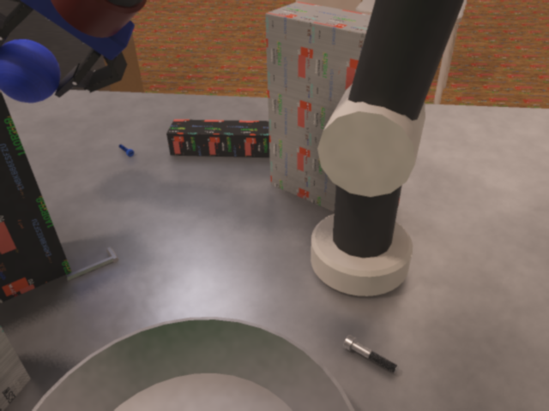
The surface at (338, 259) lies at roughly 46.9 centimetres from the camera.
Between the bolt at (369, 354) and the box at (219, 138), the greater distance from the camera belongs to the box.
In camera coordinates, the ball at (27, 71) has a depth of 48.9 centimetres.
Looking at the surface at (179, 332) and the hex key at (95, 265), the camera sits closer to the surface at (179, 332).
